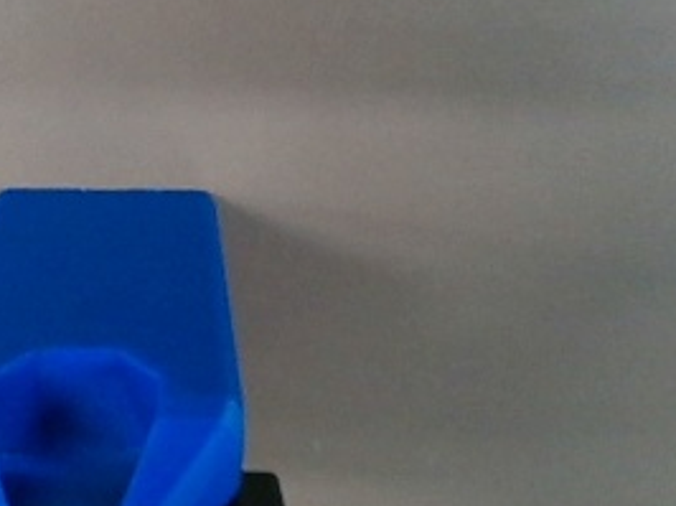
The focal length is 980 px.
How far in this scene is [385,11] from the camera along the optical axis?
0.634 feet

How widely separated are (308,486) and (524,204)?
0.082m

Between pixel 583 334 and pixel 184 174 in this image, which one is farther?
pixel 583 334

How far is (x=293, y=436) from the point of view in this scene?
0.751 feet

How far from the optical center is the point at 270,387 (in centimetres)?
22.3

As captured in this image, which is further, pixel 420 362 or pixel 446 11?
pixel 420 362

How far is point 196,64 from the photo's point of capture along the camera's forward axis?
0.628ft

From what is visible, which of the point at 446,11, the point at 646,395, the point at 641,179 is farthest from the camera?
the point at 646,395

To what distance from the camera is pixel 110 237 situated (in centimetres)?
17.5

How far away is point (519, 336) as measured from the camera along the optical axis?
0.745ft

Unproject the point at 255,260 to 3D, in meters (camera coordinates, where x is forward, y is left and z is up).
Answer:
(0.210, 0.018, -0.002)

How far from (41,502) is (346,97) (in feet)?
0.341

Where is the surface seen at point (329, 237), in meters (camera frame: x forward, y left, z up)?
(0.211, 0.002, 0.003)

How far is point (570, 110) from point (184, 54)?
0.259ft

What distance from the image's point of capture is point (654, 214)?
22.0 cm

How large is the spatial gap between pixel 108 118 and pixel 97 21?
2.0cm

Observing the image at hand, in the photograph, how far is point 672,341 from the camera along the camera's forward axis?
9.18 inches

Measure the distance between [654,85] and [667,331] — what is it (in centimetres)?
5.6

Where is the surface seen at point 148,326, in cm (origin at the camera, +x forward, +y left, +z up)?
(14.6, 2.8, -1.1)

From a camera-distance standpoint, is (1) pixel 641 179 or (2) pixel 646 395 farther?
(2) pixel 646 395

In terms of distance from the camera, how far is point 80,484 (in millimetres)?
132

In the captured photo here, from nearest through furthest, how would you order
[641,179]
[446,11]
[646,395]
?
[446,11] < [641,179] < [646,395]

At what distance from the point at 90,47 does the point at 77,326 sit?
2.67 inches
